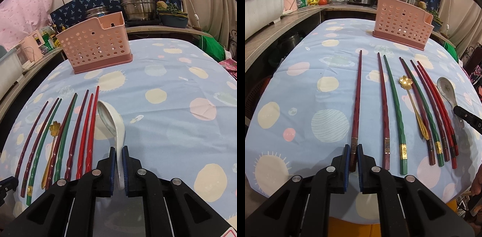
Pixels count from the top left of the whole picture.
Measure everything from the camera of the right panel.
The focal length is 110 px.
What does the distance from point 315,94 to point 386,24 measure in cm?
29.6

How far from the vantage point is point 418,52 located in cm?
27.7

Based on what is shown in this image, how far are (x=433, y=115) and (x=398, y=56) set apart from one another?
0.552 feet

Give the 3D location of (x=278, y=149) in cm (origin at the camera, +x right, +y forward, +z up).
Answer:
(-10.9, 11.1, -4.1)

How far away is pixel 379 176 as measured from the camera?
6.7 centimetres

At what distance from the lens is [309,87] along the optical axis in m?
0.16

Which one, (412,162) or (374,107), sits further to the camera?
(374,107)

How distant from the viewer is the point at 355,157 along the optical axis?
125 mm

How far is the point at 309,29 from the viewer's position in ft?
1.63

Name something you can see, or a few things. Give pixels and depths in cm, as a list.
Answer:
- gold flower spoon (406, 83): 18.7 cm

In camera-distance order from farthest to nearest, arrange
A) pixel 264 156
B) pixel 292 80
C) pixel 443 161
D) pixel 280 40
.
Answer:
pixel 280 40 → pixel 292 80 → pixel 443 161 → pixel 264 156

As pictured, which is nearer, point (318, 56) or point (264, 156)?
point (264, 156)

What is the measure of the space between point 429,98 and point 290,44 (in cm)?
63.2

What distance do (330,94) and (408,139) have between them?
12.9 cm

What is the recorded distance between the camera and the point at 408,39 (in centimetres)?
27.3

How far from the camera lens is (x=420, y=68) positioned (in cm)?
22.9

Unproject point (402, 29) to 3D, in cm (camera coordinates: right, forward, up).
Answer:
(12.5, 24.5, 26.7)

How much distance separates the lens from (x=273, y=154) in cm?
10.6
